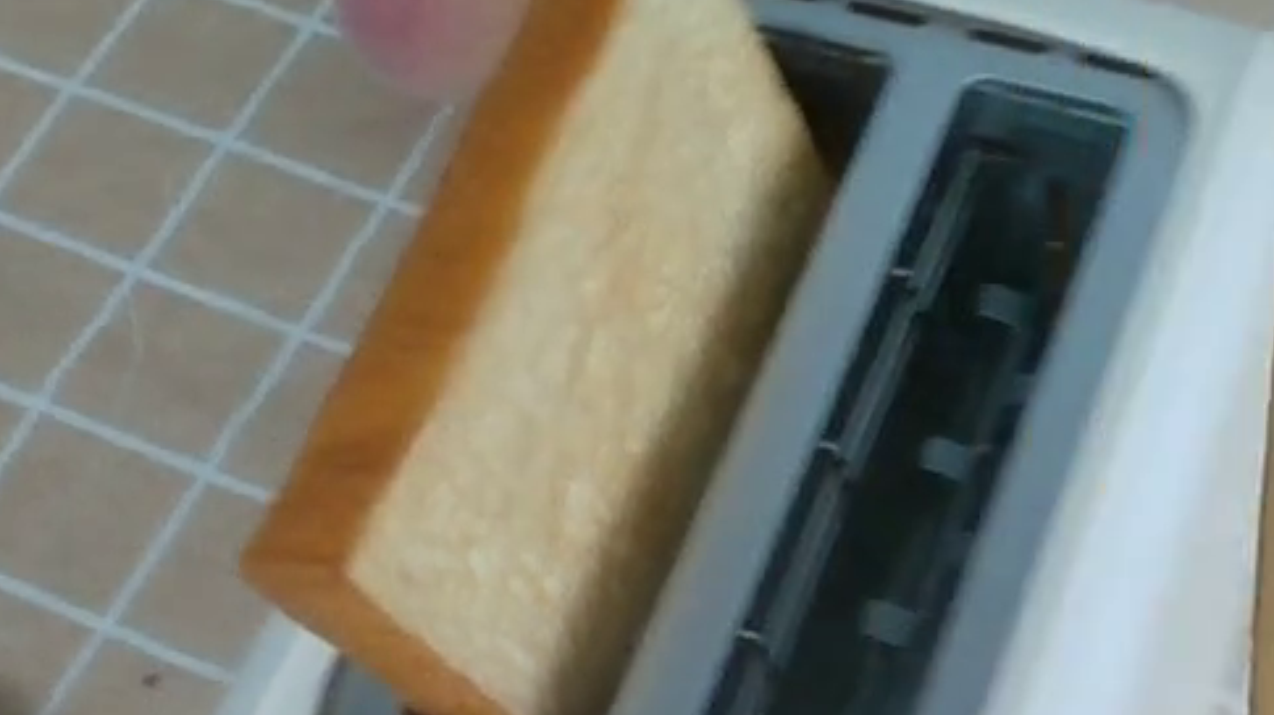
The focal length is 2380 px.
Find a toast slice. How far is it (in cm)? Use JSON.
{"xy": [471, 532], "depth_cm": 31.0}
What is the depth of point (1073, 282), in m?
0.360
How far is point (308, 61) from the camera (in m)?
0.621
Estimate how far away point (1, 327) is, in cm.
59.0
